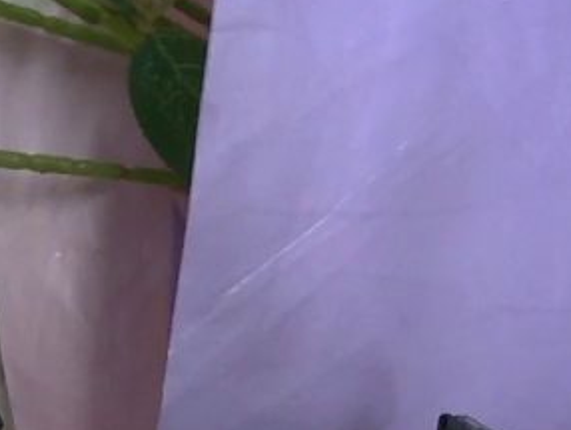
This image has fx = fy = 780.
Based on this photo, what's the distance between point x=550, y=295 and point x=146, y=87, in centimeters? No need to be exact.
11 cm.
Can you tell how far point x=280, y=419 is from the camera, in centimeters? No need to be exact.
15 cm.
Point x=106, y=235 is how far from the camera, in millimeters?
227 mm.
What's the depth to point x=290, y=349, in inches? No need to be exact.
6 in.
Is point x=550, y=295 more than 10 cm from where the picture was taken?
Yes.
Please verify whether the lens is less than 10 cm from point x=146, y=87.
No.
